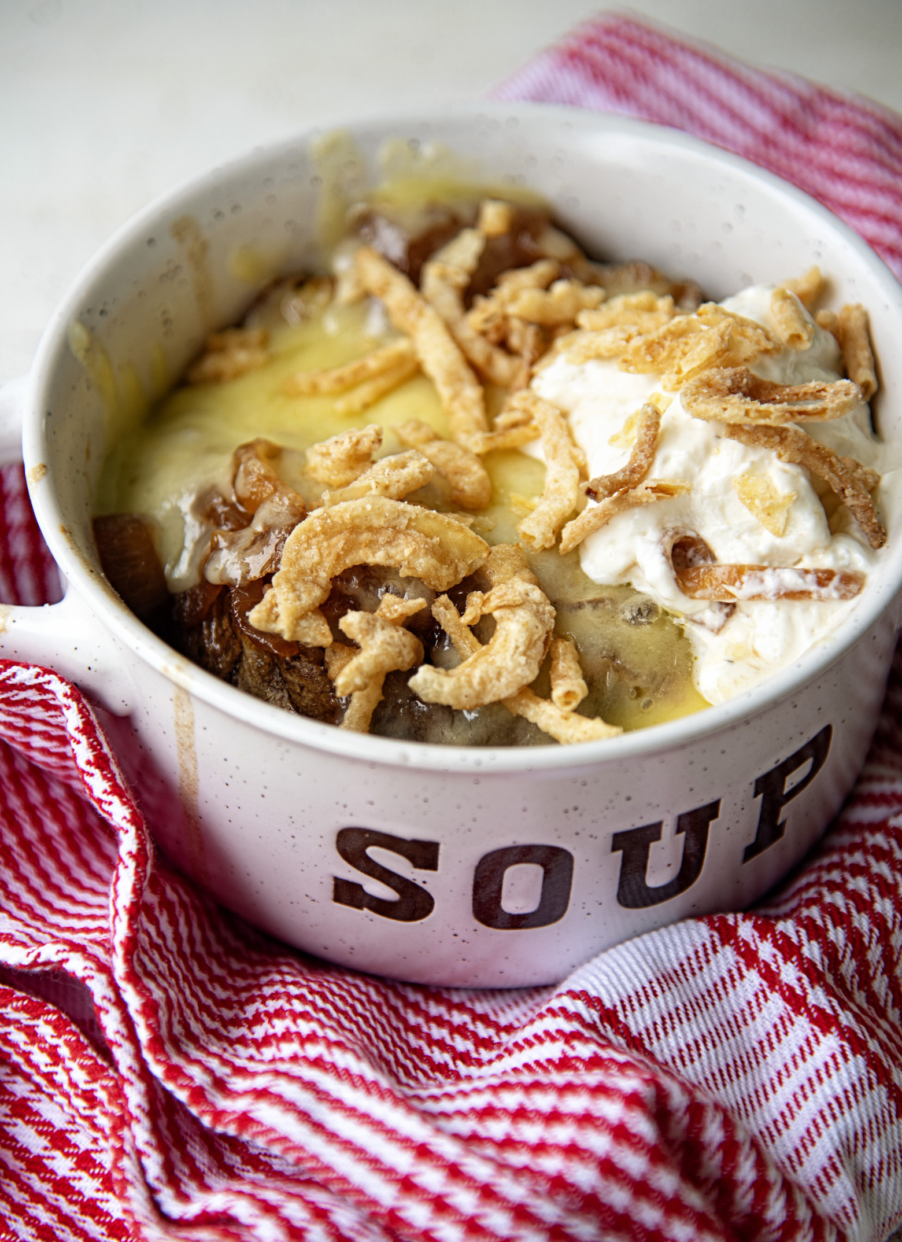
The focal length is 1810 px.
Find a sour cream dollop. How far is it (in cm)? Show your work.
Position in the image: (721, 504)
Edge pixels: (613, 362), (799, 653)
Apparent size = √((799 - 613)² + (653 - 362)²) = 345 px
True size ≈ 4.8 cm
Depth = focal length × true size / apparent size = 1810 × 4.8 / 345 = 25.2 cm
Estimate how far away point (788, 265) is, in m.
0.296
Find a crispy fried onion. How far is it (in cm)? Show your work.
Position in the image: (361, 545)
Edge pixels: (250, 615), (461, 523)
Apparent size = √((461 - 250)² + (615 - 523)²) = 230 px
True size ≈ 3.1 cm
Depth = focal length × true size / apparent size = 1810 × 3.1 / 230 = 24.4 cm
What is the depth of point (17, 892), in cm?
26.6
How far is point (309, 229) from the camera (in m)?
0.316
